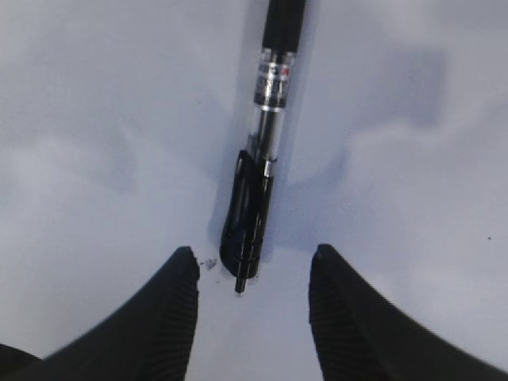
(1) How long is a straight line from the fingertips to the black pen, in m?
Solution: 0.025
